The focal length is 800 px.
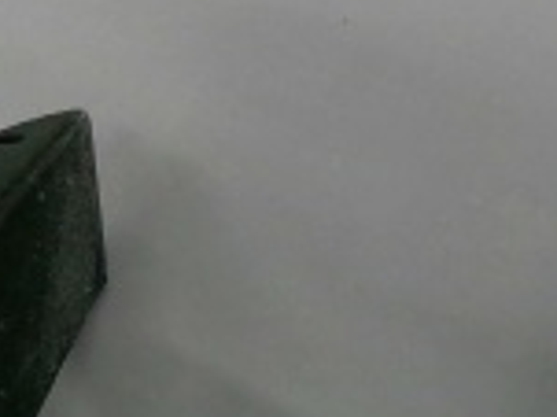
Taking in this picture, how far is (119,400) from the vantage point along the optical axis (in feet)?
0.322

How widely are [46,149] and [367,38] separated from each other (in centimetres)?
5.3

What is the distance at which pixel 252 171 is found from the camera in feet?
0.352

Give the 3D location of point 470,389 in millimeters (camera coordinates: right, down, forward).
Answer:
(23, 21, 96)

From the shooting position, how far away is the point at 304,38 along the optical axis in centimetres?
11.5

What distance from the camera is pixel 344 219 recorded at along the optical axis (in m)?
0.104

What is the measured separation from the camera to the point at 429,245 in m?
0.102

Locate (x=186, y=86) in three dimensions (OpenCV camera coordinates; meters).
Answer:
(-0.013, -0.017, 0.113)

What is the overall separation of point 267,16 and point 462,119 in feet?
0.106

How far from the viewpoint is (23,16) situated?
119 millimetres

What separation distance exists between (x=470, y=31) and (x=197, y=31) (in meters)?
0.040

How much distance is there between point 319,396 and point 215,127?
0.125ft

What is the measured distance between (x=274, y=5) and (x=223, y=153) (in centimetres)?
2.5

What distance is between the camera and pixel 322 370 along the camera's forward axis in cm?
9.8

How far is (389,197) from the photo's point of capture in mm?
105

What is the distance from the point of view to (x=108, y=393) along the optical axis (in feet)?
0.323

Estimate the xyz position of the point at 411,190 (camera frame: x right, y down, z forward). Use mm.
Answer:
(18, -3, 105)
